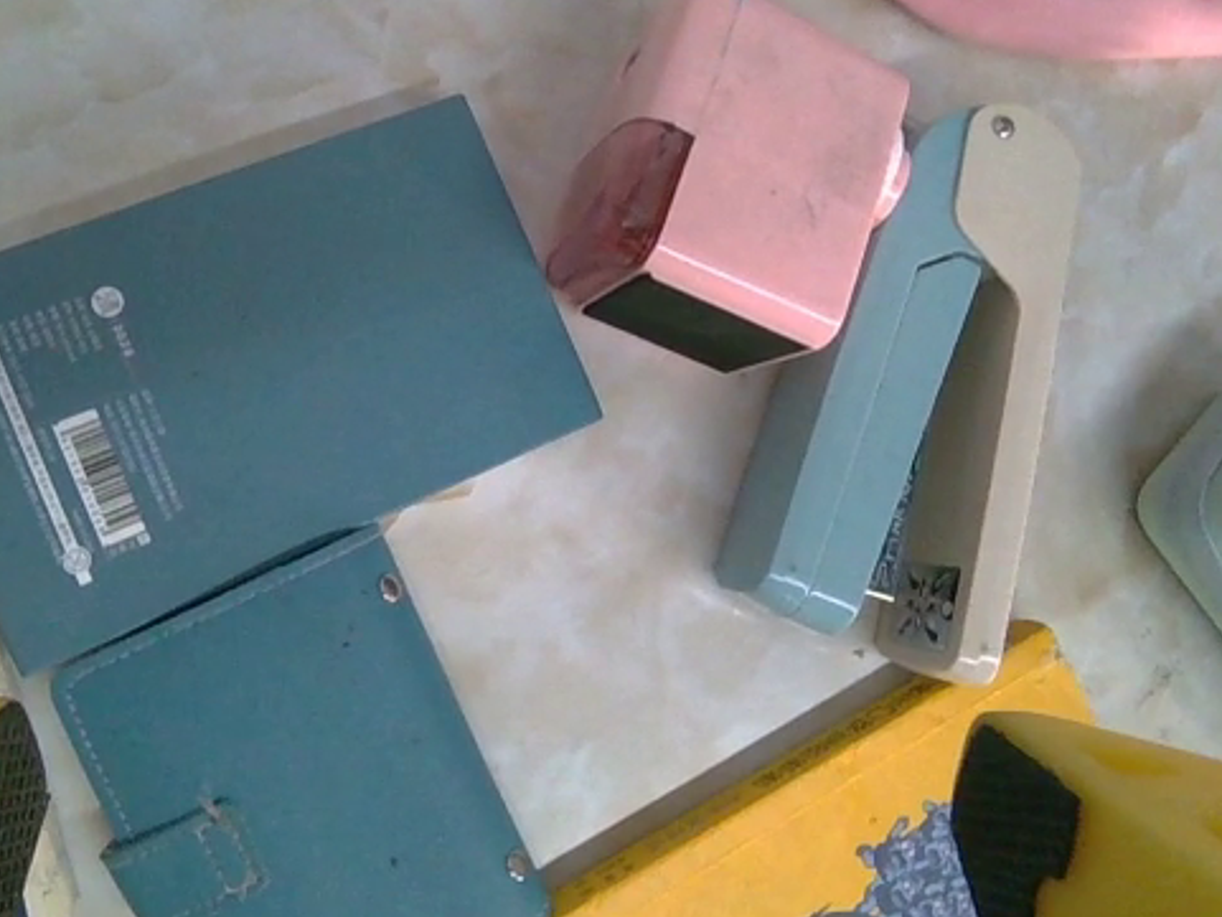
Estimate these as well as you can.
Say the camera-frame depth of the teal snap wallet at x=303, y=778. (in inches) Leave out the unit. 9.0
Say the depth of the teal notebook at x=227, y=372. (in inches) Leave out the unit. 9.2
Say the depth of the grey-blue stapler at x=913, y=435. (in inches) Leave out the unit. 9.9
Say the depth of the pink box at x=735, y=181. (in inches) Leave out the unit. 8.9
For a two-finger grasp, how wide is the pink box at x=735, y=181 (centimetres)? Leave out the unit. 6.5
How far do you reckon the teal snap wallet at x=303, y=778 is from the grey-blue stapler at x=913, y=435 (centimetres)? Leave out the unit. 17.1
